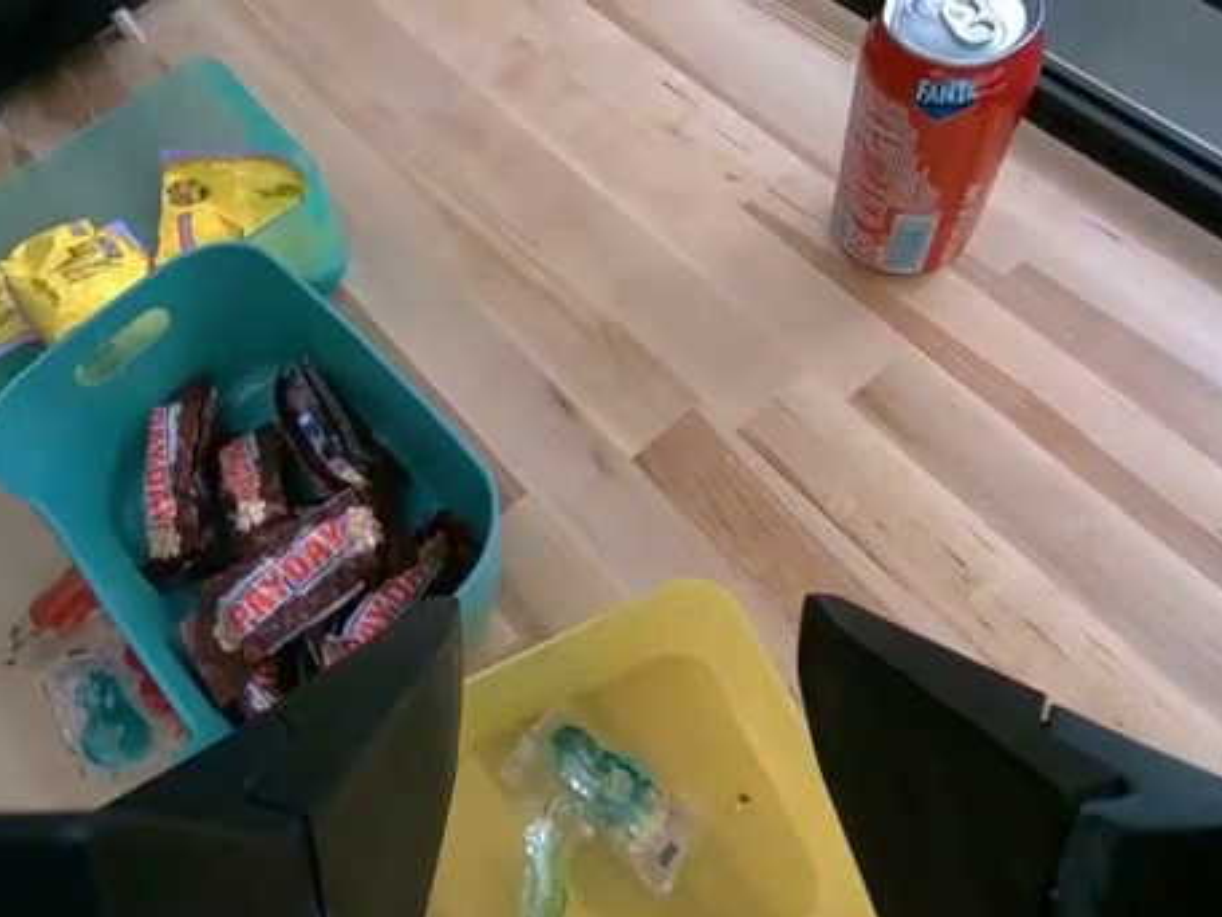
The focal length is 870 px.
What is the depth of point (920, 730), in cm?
7.7
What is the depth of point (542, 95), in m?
0.494
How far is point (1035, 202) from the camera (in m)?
0.422
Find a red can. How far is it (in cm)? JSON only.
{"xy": [952, 54], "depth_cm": 30.8}
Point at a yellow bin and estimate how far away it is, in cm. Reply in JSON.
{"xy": [660, 671], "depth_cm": 35.5}
